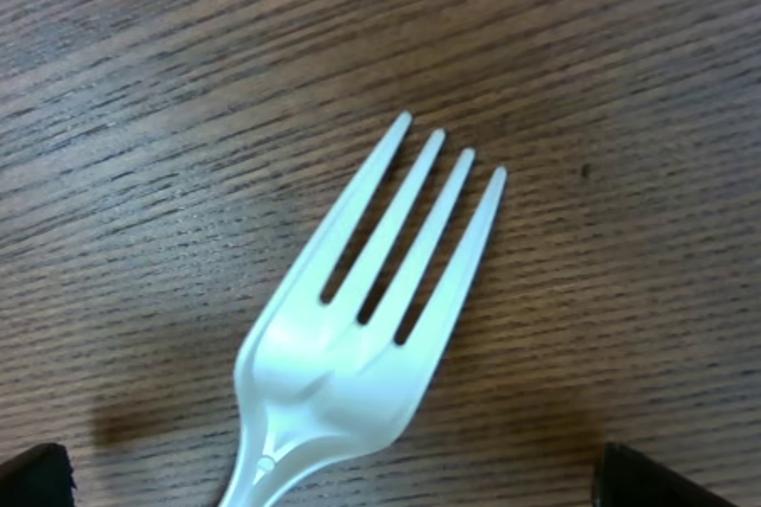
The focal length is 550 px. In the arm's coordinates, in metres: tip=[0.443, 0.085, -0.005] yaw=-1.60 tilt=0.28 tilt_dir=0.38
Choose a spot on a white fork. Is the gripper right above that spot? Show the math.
White fork: pixel (329, 383)
Going straight down, the gripper lands at: (334, 455)
Gap right in the image ≈ -0.001 m
Gap up in the image ≈ 0.015 m
Image right, in the arm's axes = (cos(yaw), sin(yaw)) = (cos(-1.60), sin(-1.60)) = (-0.029, -1.000)
Image up, in the arm's axes = (-sin(yaw), cos(yaw)) = (1.000, -0.029)
Move = gap right × image right + gap up × image up = -0.001 × (-0.029, -1.000) + 0.015 × (1.000, -0.029) = (0.015, 0.001) m
Goal = tip + move = (0.443, 0.085) + (0.015, 0.001) = (0.458, 0.086) m
Distance to move = √(0.015² + 0.001²) = 0.015 m
Lined up (within 0.02 m)? 0.015 < 0.02, so yes
